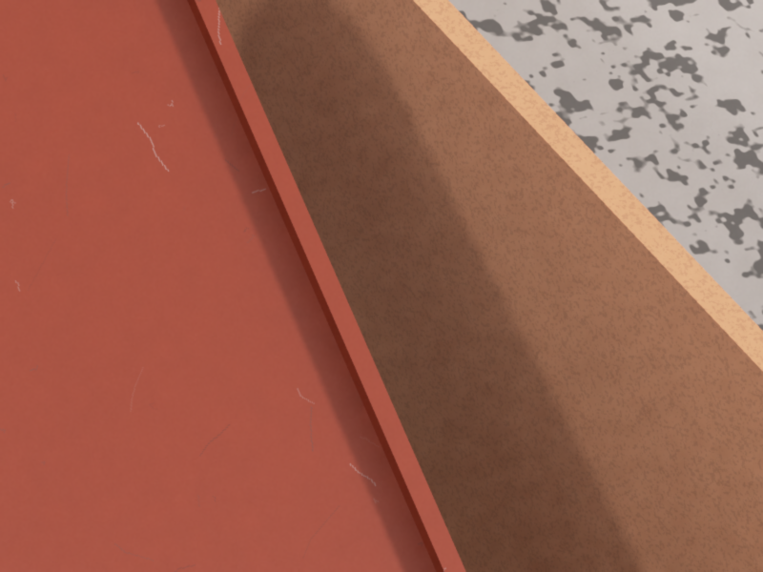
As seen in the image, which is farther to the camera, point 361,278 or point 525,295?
point 361,278

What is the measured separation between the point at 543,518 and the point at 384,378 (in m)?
0.052

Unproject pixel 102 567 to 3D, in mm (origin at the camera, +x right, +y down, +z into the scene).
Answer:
(-48, 48, 430)

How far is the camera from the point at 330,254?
0.544 metres

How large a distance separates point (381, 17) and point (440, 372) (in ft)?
0.258

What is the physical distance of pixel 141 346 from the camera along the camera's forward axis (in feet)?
1.444

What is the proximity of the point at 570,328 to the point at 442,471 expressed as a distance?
2.77 inches

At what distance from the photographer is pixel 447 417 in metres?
0.530

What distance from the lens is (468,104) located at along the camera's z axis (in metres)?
0.481

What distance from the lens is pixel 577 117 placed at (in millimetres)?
790

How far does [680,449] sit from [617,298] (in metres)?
0.031

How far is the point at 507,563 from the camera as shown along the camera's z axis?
20.95 inches

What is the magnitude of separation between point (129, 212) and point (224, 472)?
0.163 feet

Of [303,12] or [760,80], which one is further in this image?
[760,80]

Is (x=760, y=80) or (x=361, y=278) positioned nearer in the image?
(x=361, y=278)

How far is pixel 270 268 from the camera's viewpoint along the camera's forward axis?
44.6 cm

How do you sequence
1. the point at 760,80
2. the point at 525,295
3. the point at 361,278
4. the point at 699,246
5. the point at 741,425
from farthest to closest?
1. the point at 760,80
2. the point at 699,246
3. the point at 361,278
4. the point at 525,295
5. the point at 741,425

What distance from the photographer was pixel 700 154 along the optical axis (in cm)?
79.0

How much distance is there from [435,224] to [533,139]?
0.044 meters

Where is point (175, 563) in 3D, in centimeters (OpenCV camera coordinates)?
(-3.6, 4.8, 43.2)

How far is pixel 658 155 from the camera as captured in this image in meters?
0.786

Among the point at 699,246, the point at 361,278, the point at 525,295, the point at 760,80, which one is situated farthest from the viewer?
the point at 760,80

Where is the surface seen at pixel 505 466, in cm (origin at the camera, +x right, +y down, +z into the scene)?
(2.6, 3.7, 51.9)
